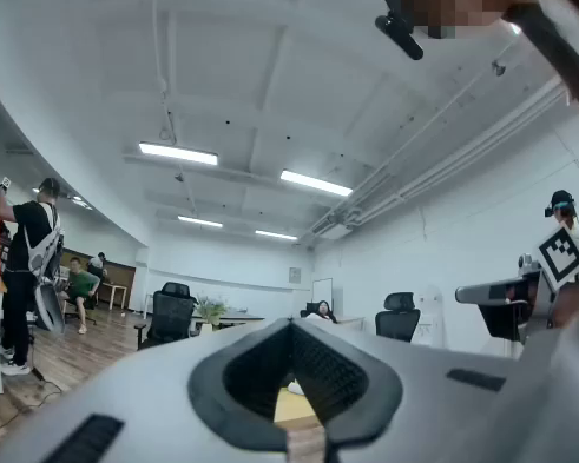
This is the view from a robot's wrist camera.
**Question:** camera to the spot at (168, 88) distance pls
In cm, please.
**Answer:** About 190.9 centimetres

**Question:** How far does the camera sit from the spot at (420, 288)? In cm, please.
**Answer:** About 252.7 centimetres

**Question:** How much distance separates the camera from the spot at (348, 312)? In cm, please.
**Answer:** About 408.1 centimetres

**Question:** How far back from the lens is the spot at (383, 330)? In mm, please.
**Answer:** About 1480 millimetres

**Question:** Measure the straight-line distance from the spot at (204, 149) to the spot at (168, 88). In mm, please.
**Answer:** About 1294 millimetres

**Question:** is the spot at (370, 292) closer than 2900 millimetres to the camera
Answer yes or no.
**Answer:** No

